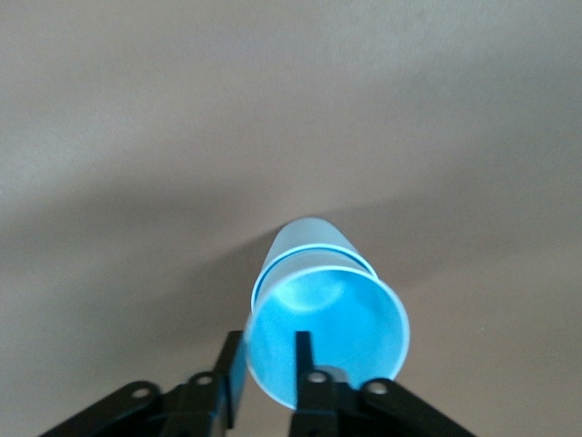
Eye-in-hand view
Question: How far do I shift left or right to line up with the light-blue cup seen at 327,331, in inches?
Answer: 1.3 in right.

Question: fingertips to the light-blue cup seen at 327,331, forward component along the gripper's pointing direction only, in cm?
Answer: Around 5.8 cm.

